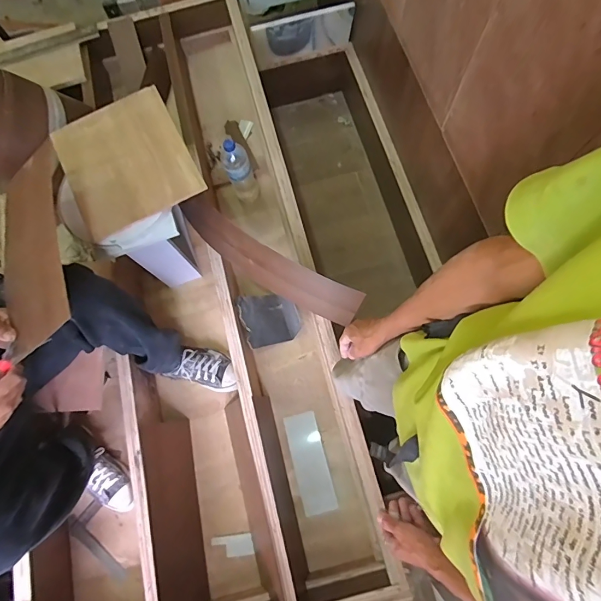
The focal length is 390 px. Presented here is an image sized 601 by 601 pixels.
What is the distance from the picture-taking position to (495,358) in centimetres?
27.8

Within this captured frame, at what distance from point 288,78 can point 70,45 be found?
788mm

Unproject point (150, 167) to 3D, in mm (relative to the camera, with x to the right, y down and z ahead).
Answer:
(-360, -320, 937)

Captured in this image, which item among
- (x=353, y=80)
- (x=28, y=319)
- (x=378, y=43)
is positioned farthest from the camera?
(x=353, y=80)

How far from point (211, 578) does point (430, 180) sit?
50.52 inches

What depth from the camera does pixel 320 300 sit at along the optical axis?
1.009m

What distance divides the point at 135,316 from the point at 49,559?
29.47 inches

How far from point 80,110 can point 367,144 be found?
3.278 ft

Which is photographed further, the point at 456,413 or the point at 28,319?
the point at 28,319

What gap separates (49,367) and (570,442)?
98.8 centimetres

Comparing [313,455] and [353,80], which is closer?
[313,455]

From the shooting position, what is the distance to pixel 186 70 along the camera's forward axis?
4.701ft

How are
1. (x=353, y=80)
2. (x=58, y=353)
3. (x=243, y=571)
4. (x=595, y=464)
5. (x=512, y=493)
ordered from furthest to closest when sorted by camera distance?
1. (x=353, y=80)
2. (x=243, y=571)
3. (x=58, y=353)
4. (x=512, y=493)
5. (x=595, y=464)

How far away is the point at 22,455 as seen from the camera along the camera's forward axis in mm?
810

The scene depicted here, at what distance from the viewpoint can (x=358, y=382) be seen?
2.381 ft

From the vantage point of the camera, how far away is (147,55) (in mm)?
1420

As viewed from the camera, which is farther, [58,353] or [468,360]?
[58,353]

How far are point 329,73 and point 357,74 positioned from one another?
6.14 inches

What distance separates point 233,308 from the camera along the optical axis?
1.078m

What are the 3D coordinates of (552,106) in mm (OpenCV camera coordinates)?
(425, -327, 658)

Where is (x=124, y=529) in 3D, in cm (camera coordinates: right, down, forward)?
(-50.0, 65.2, 110.9)

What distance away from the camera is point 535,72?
664 mm

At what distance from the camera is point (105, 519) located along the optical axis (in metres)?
1.121
